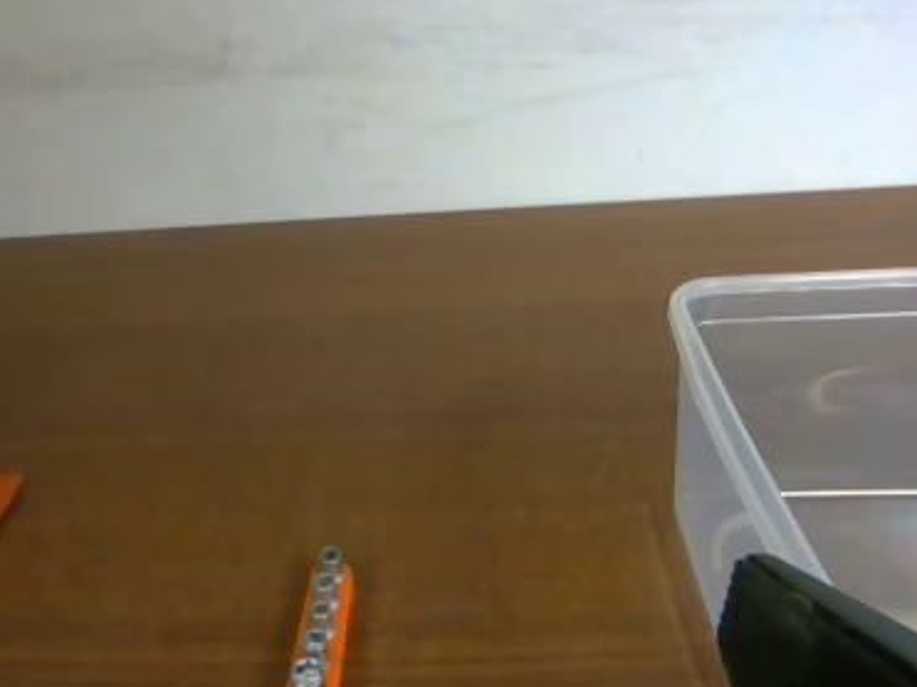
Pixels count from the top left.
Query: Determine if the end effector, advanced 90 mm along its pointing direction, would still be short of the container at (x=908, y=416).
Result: Yes
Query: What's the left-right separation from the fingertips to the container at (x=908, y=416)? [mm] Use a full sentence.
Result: The sideways correction needed to align the end effector with the container at (x=908, y=416) is 222 mm right.
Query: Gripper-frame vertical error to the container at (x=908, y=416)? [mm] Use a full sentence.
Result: The up/down move of the end effector in its own frame that lines it up with the container at (x=908, y=416) is 101 mm down.
